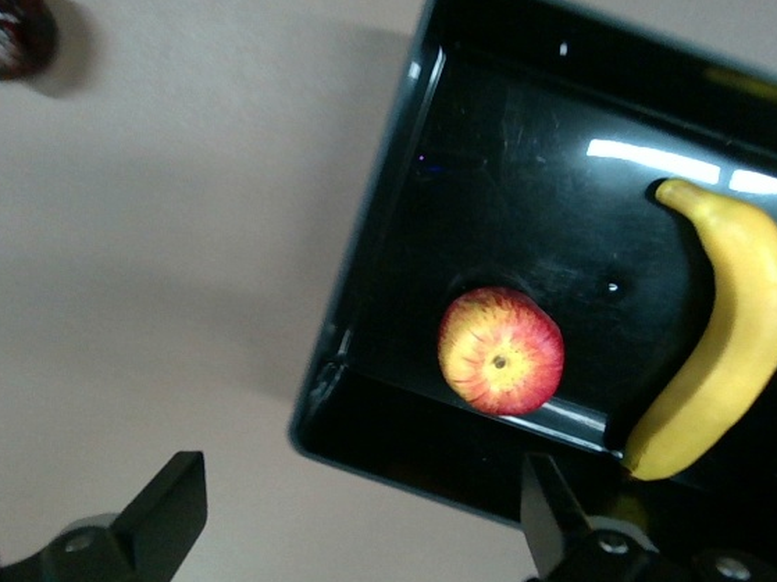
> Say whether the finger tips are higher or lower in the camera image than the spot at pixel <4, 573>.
higher
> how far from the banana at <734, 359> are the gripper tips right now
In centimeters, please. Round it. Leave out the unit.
25
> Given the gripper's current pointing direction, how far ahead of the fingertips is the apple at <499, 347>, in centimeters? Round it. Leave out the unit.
13
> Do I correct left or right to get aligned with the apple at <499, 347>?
right
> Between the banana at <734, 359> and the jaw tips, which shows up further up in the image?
the banana at <734, 359>
